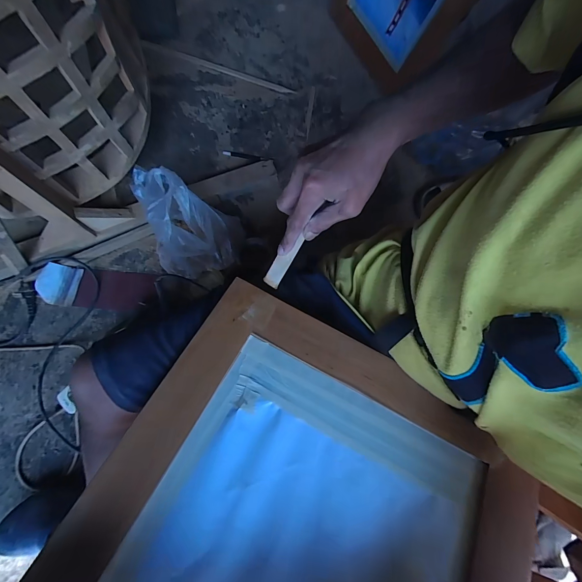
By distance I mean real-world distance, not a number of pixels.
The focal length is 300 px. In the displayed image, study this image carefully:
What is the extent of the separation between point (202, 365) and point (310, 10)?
121.4cm

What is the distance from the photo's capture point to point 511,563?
0.987 feet

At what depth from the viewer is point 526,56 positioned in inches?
11.00

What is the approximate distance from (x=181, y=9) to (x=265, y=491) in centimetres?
135.3

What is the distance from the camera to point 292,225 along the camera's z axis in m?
0.34

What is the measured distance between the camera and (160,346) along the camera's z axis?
35.0 cm

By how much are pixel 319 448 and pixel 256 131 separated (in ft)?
2.75

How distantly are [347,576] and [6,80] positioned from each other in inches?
30.89

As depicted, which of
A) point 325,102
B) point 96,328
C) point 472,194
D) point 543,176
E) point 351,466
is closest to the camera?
point 543,176

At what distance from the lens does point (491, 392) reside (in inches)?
10.39

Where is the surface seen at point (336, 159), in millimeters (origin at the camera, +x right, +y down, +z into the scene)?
(47, -134, 301)

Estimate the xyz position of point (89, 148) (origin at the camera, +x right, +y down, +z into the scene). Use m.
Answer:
(-0.407, -0.288, 0.598)

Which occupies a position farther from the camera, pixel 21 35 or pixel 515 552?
pixel 21 35

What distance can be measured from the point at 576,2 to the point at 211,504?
526 millimetres

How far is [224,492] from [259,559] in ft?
0.22

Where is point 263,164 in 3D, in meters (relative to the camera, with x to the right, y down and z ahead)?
(-0.074, -0.336, 0.786)

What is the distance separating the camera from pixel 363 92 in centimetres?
88.1

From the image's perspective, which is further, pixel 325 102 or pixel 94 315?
pixel 325 102

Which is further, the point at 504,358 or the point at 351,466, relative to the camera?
the point at 351,466

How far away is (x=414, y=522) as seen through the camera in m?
0.31

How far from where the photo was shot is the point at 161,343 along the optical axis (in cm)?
35.3

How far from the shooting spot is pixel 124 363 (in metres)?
0.33

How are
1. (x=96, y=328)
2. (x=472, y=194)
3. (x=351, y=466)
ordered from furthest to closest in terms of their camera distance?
1. (x=96, y=328)
2. (x=351, y=466)
3. (x=472, y=194)
